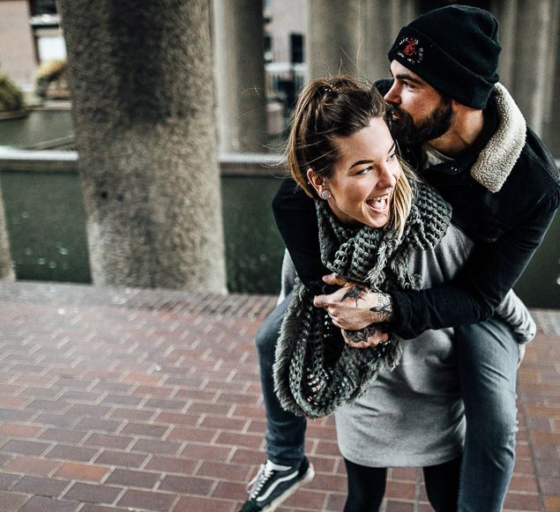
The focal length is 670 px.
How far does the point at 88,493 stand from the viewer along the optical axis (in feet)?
9.57

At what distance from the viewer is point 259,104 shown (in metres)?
14.7

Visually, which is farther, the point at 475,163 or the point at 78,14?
the point at 78,14

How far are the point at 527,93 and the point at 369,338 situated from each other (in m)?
19.1

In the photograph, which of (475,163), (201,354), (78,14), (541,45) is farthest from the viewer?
(541,45)

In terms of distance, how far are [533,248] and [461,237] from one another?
0.58 feet

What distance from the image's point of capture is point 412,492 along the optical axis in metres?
2.91

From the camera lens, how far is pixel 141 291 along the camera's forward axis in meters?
5.60

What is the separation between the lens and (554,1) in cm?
2424

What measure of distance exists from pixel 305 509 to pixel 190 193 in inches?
135

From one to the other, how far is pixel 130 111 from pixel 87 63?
50 centimetres

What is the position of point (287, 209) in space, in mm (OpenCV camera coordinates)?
(19, -124, 1794)

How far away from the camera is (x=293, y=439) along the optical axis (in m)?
2.15

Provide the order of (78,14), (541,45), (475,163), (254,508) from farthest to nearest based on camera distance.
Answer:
1. (541,45)
2. (78,14)
3. (254,508)
4. (475,163)

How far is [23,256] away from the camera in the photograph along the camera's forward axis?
8.51 meters

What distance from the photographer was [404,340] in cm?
182

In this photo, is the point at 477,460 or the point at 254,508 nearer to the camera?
the point at 477,460

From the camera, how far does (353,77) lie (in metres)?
1.68

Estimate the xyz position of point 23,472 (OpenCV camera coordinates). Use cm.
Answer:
(-118, 100, 308)

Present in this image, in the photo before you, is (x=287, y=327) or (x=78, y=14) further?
(x=78, y=14)

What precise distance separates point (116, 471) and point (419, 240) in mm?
2072

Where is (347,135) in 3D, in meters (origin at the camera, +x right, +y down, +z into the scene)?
(0.16, -0.28, 1.58)

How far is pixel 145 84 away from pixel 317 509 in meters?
3.68
